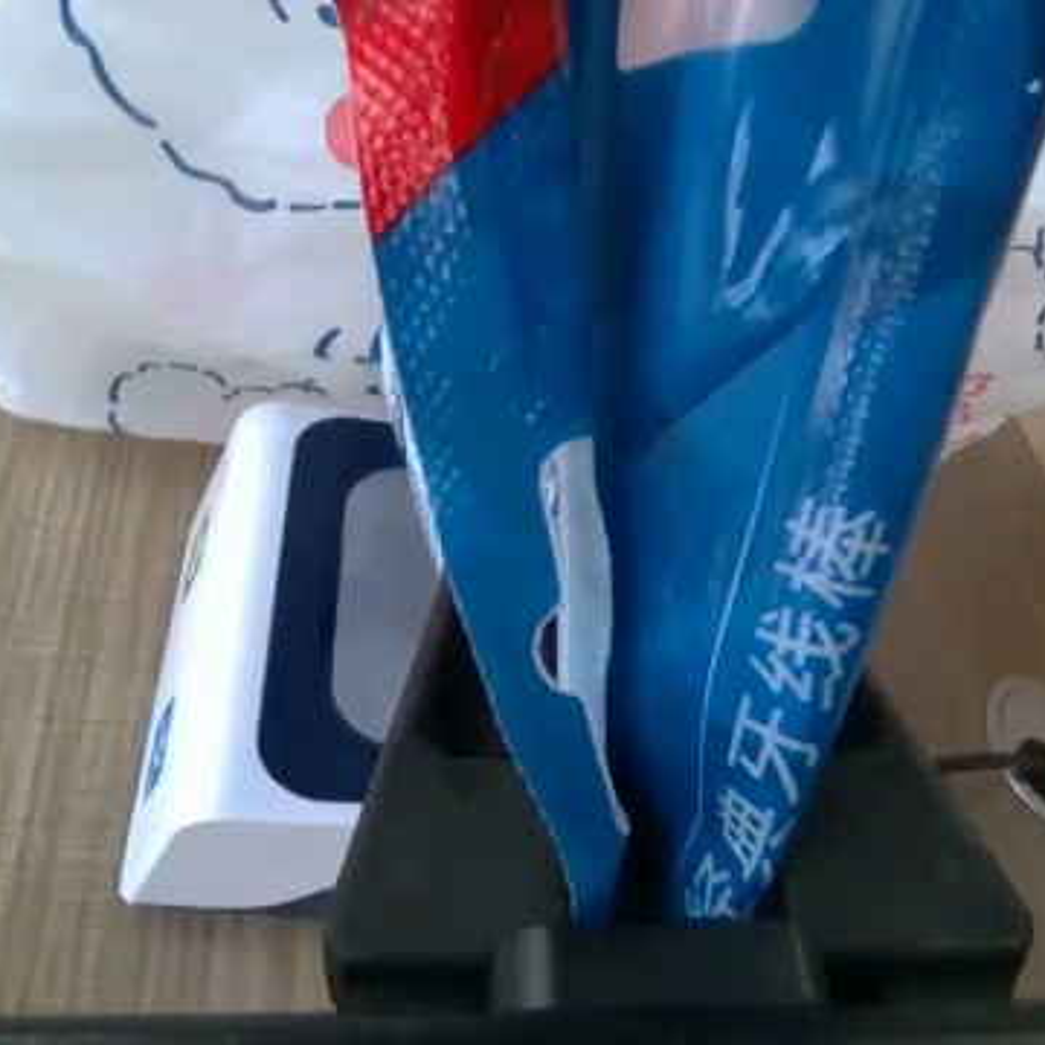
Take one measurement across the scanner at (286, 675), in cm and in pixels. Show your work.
Physical size ≈ 9.5 cm
Edges: (235, 906), (344, 416)
Size in pixels = √((344 − 235)² + (906 − 416)²) = 502 px
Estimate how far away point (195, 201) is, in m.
0.183
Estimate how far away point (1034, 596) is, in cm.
36.8
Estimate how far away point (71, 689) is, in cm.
19.2
